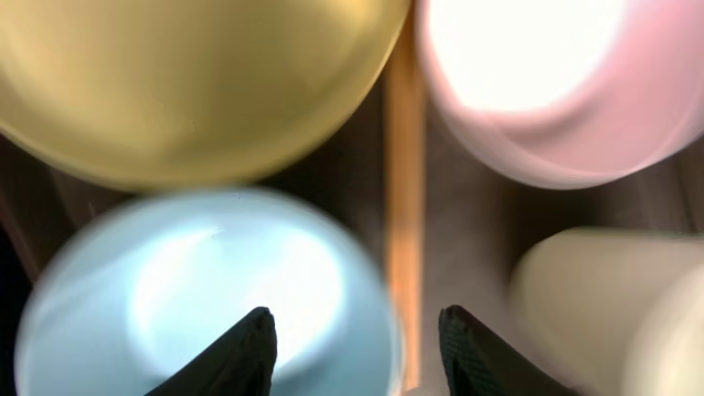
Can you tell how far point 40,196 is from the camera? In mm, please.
146mm
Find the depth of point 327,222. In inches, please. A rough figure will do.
6in
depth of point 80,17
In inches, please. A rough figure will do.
6in
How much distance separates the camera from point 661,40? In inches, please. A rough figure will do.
6in
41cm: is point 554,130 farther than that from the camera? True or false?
false
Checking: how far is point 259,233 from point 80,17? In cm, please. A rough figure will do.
11cm
